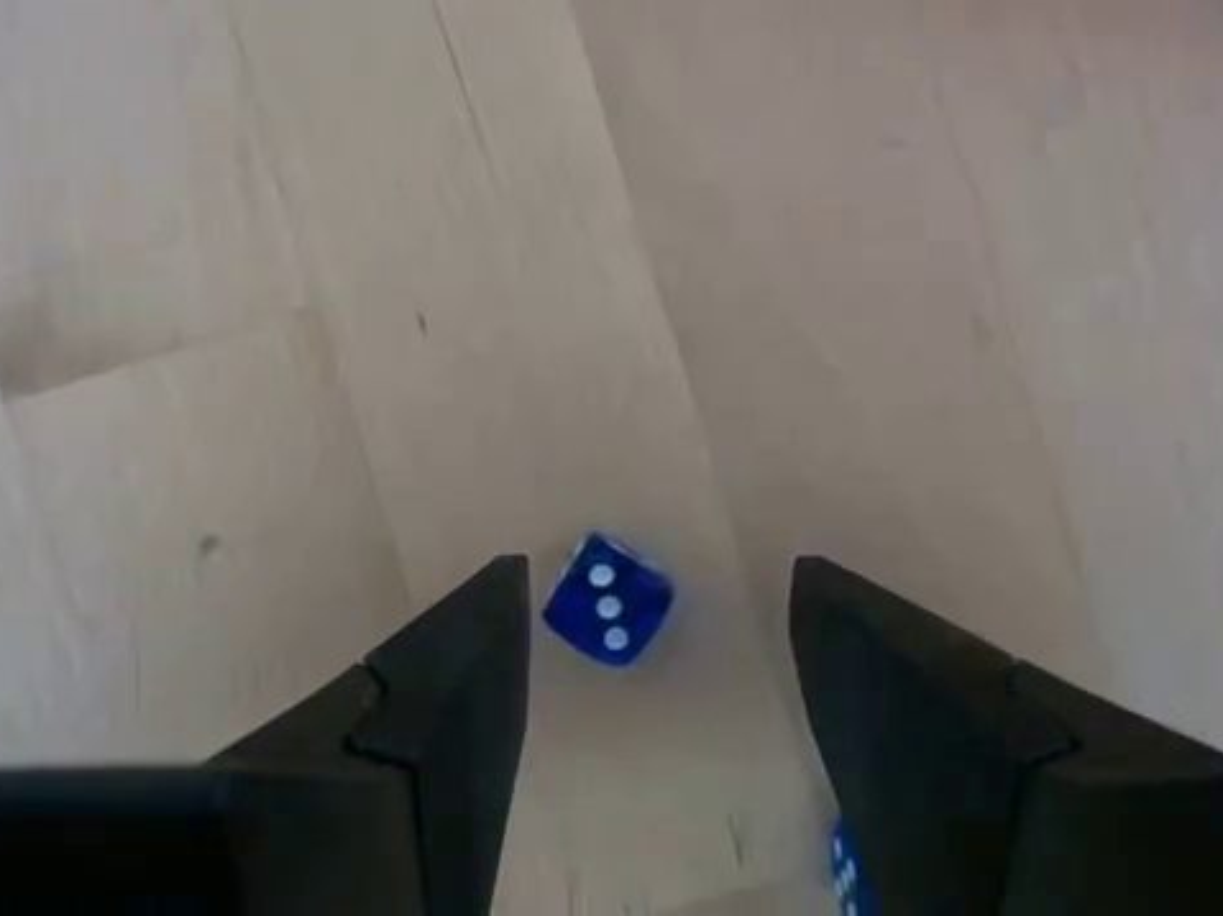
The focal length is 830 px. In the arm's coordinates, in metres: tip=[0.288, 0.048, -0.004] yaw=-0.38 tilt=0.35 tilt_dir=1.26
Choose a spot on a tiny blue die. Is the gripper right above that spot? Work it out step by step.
Tiny blue die: pixel (607, 602)
Where the gripper would land: (673, 597)
Error right in the image ≈ -0.009 m
Error up in the image ≈ 0.000 m
Image right, in the arm's axes = (cos(yaw), sin(yaw)) = (cos(-0.38), sin(-0.38)) = (0.929, -0.371)
Image up, in the arm's axes = (-sin(yaw), cos(yaw)) = (0.371, 0.929)
Move = error right × image right + error up × image up = -0.009 × (0.929, -0.371) + 0.000 × (0.371, 0.929) = (-0.008, 0.003) m
Goal = tip + move = (0.288, 0.048) + (-0.008, 0.003) = (0.280, 0.051) m
Distance to move = √((-0.008)² + 0.003²) = 0.009 m
Lined up (within 0.02 m)? 0.009 < 0.02, so yes
